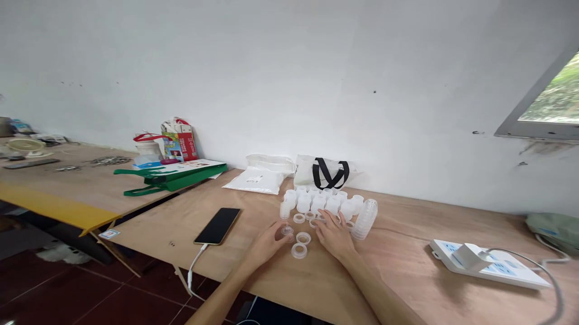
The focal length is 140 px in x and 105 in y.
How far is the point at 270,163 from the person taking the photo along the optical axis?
84.0cm

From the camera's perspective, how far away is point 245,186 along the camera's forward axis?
68.3cm

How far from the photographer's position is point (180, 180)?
671 mm

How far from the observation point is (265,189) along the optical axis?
657 mm

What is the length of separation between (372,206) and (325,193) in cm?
18.4

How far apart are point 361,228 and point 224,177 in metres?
0.71

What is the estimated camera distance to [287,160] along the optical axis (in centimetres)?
78.9

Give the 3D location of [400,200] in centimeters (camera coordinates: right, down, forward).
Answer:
(53.0, 24.3, 71.5)

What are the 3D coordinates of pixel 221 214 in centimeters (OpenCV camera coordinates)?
(-34.2, 31.8, 68.4)

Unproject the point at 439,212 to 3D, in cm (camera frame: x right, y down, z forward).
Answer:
(64.8, 28.3, 63.9)

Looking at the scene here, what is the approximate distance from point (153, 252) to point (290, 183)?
577mm

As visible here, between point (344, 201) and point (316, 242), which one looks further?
point (344, 201)

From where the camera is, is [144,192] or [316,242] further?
[144,192]

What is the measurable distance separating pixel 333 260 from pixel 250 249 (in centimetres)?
22.7

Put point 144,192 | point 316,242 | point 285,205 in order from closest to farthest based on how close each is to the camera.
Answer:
point 316,242 → point 285,205 → point 144,192

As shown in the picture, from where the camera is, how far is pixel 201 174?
2.493ft

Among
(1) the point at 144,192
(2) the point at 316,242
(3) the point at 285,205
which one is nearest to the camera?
(2) the point at 316,242

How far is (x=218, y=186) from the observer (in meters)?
0.71

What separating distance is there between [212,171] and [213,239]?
47.0 cm

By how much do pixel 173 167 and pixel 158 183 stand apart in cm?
11.8

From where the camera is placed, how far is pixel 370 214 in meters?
0.42

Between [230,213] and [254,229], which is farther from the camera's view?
[230,213]

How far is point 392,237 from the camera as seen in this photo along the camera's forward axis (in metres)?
0.48
